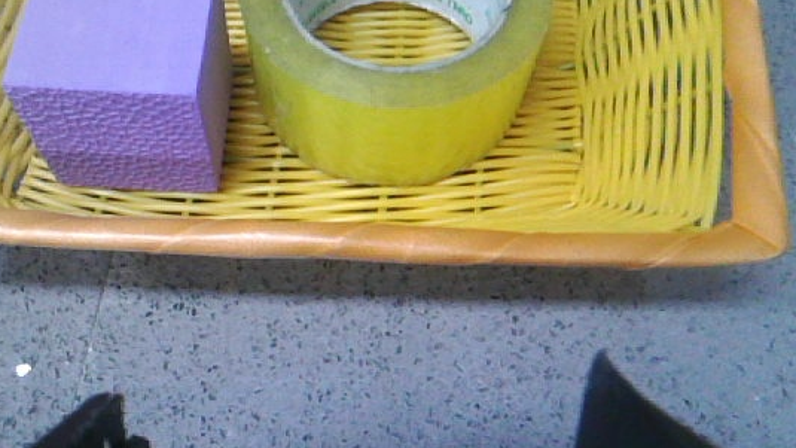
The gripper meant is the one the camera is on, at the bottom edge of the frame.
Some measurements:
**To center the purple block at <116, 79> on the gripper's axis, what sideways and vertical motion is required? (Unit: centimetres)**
Move the gripper 7.4 centimetres to the left and 3.8 centimetres up.

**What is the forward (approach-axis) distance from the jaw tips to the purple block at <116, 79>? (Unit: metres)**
0.132 metres forward.

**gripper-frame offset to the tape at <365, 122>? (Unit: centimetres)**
The fingertips will meet the tape at <365, 122> after a gripper-frame move of 0.4 centimetres to the right, 2.2 centimetres up and 14.5 centimetres forward.

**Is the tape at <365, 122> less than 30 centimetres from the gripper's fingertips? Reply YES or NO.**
YES

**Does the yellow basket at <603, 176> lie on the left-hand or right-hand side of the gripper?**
Right, as far as I can tell.

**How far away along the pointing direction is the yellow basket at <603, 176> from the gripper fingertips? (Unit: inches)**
Looks like 6.3 inches.

